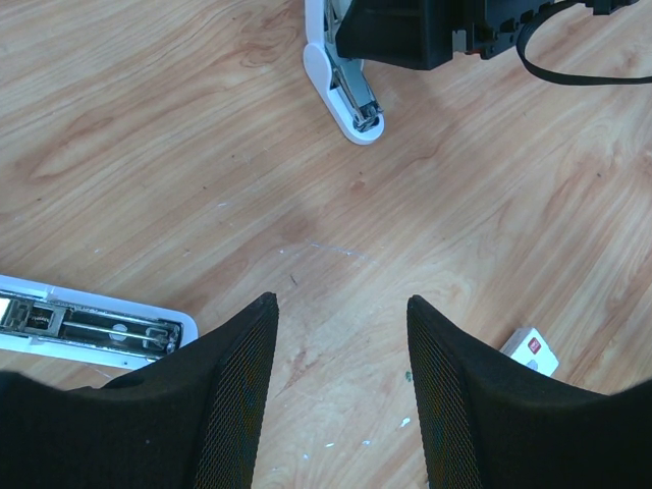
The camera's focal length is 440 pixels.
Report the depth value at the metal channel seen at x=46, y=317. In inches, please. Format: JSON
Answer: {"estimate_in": 7.0}
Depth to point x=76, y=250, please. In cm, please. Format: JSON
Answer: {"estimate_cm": 21.2}
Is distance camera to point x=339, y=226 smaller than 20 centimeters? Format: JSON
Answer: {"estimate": false}
